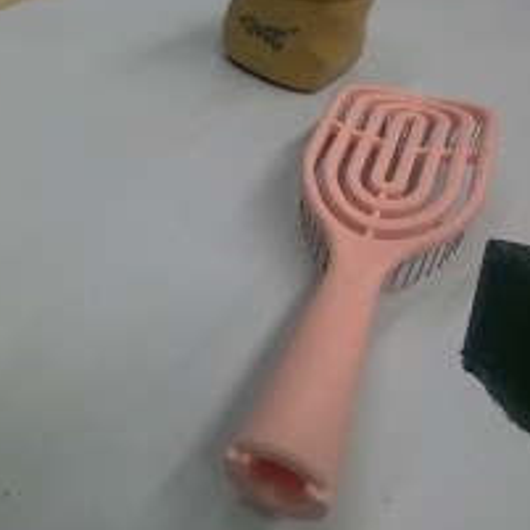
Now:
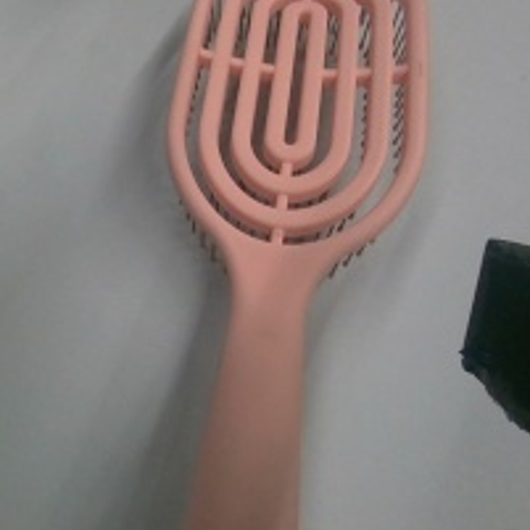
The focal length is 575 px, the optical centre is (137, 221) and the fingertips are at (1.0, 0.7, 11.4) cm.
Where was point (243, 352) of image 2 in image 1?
[332, 290]
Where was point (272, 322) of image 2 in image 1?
[355, 278]
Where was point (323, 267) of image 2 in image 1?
[399, 256]
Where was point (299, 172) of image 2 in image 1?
[391, 199]
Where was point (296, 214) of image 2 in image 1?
[385, 222]
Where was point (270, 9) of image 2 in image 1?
[386, 112]
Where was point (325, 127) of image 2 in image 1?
[415, 177]
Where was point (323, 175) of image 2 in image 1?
[408, 202]
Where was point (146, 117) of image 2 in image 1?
[282, 172]
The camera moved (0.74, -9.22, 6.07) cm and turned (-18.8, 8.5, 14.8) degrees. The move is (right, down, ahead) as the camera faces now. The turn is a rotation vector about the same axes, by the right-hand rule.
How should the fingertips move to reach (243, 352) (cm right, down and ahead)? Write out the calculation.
Same point in image 1: (332, 290)
Lens distortion: small
Without the rotation = (332, 290) rotated by (18.8, -8.5, -14.8) degrees = (232, 61)
Parallax in y = 61 - 352 = -291 px
Pixels from centre = 61 - 221 = -160 px
Depth = (focal length · move down - pixels from centre · move ahead) / parallax = (575 · (-9.22) - (-160) · 6.07) / (-291) = (-5301.5 - (-971.2)) / (-291) = -4330.3 / (-291) = 14.9 cm
Right of the camera = (x - centre x) · depth / focal length = (243 - 137) · 14.9 / 575 = 2.7 cm
Down from the camera = (y - centre y) · depth / focal length = (352 - 221) · 14.9 / 575 = 3.4 cm
Offset = (right, down, depth) - fingertips = (2.7, 3.4, 14.9) - (1.0, 0.7, 11.4) = (1.7, 2.7, 3.5) cm
Between the fingers? no
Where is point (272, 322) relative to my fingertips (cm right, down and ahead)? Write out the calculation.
Same point in image 1: (355, 278)
Lens distortion: small
Without the rotation = (355, 278) rotated by (18.8, -8.5, -14.8) degrees = (251, 43)
Parallax in y = 43 - 322 = -279 px
Pixels from centre = 43 - 221 = -178 px
Depth = (focal length · move down - pixels from centre · move ahead) / parallax = (575 · (-9.22) - (-178) · 6.07) / (-279) = (-5301.5 - (-1080.46)) / (-279) = -4221.04 / (-279) = 15.1 cm
Right of the camera = (x - centre x) · depth / focal length = (272 - 137) · 15.1 / 575 = 3.5 cm
Down from the camera = (y - centre y) · depth / focal length = (322 - 221) · 15.1 / 575 = 2.7 cm
Offset = (right, down, depth) - fingertips = (3.5, 2.7, 15.1) - (1.0, 0.7, 11.4) = (2.5, 2.0, 3.7) cm
Between the fingers? no
